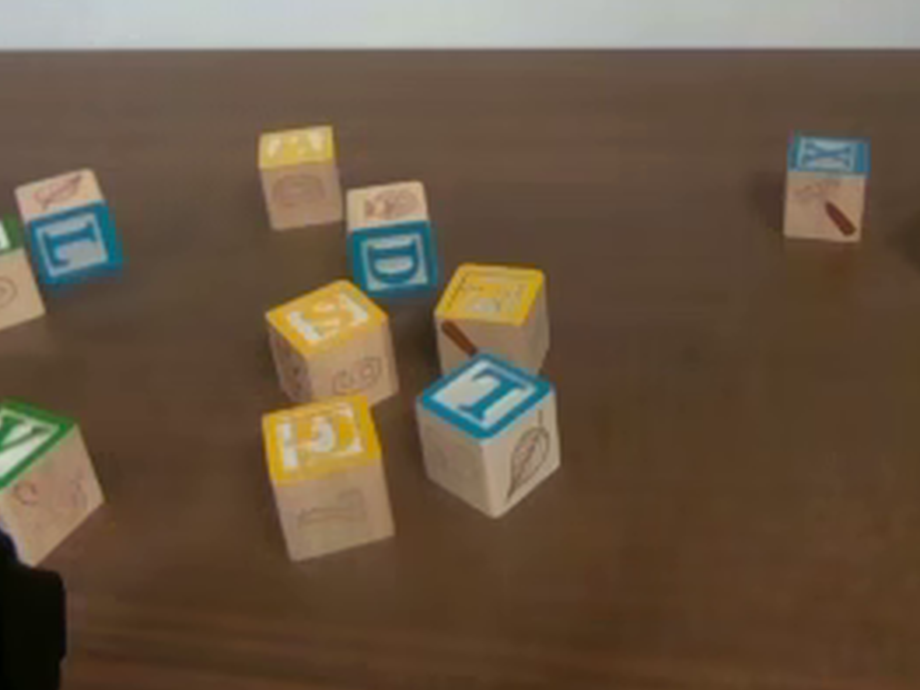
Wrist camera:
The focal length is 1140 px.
**The cube at pixel (323,446) width? Tell me briefly.**
Probably around 2.8 cm.

**What's the depth to the cube at pixel (323,446)? Tell me briefly.**
31.5 cm from the camera.

**Length of the cube at pixel (323,446)? Tell me briefly.**
close to 4.1 cm

